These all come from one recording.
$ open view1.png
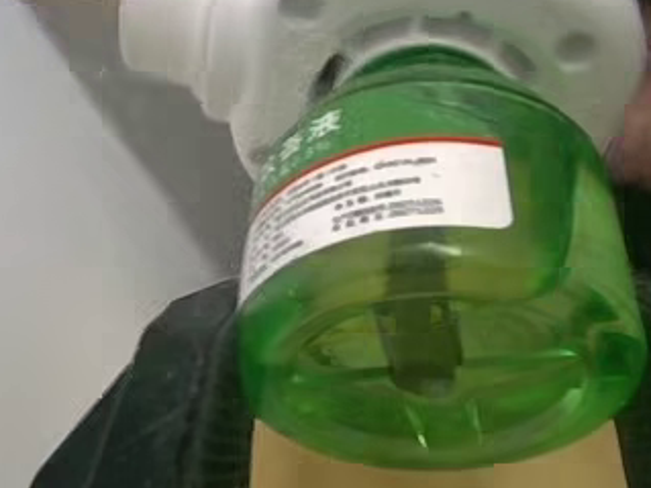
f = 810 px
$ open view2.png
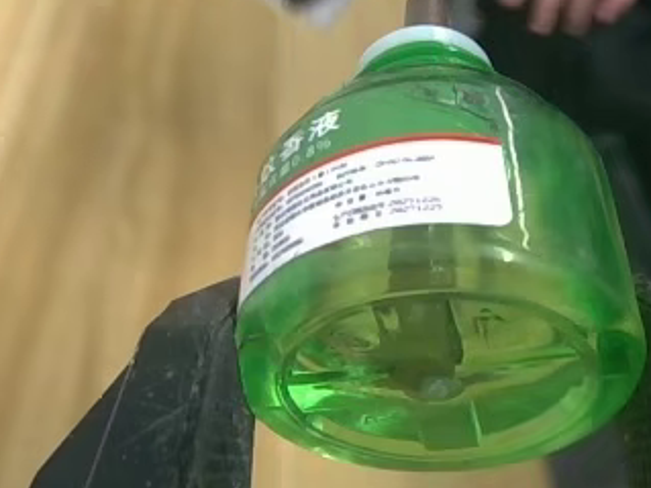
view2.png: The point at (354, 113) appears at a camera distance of 86mm.
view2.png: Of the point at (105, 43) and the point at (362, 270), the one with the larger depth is the point at (105, 43).
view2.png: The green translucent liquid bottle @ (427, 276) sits 72mm from the camera.
